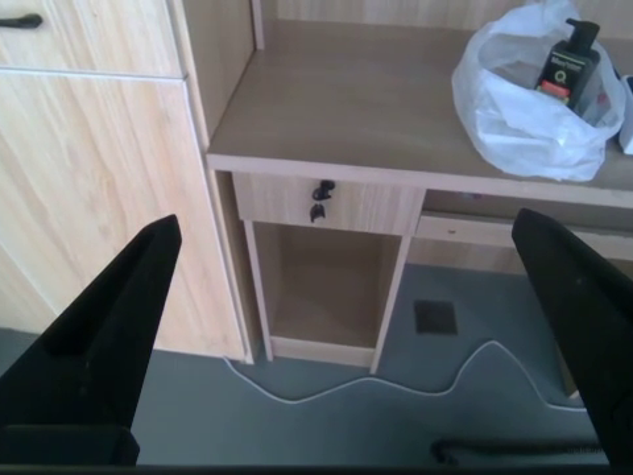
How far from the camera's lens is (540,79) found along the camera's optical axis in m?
0.689

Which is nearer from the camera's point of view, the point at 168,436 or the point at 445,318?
the point at 168,436

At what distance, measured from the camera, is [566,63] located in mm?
654

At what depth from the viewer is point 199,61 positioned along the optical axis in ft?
1.841

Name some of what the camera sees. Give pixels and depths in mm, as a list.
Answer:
- bag (516, 112): 554 mm

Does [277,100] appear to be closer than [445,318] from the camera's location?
Yes

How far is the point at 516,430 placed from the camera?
3.435ft

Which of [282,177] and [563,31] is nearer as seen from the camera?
[282,177]

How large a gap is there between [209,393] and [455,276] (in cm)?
76.8

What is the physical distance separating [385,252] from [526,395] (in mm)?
535

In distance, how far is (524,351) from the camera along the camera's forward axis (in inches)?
45.95

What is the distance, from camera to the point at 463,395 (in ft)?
3.575

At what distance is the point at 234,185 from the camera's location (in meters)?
0.674

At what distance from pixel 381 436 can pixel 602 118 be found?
790mm

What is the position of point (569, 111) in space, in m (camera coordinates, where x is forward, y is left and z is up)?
(0.552, -0.314, 0.157)

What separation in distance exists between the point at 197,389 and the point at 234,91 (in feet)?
2.378

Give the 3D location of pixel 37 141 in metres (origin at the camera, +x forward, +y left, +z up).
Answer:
(0.622, 0.411, 0.141)

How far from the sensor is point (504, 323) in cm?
121.1
